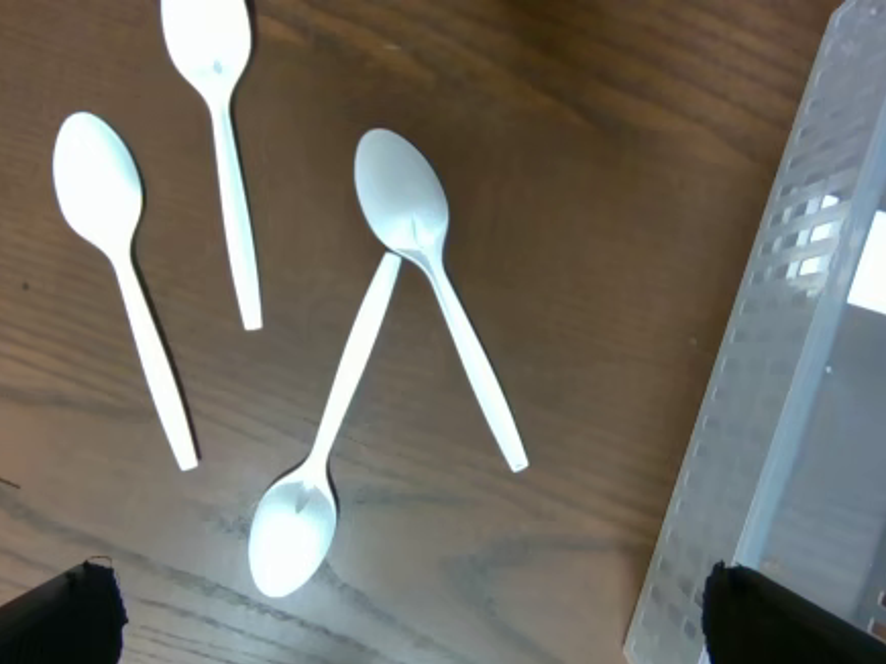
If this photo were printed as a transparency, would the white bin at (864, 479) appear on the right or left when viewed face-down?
left
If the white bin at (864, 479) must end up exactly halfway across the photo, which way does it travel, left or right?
left
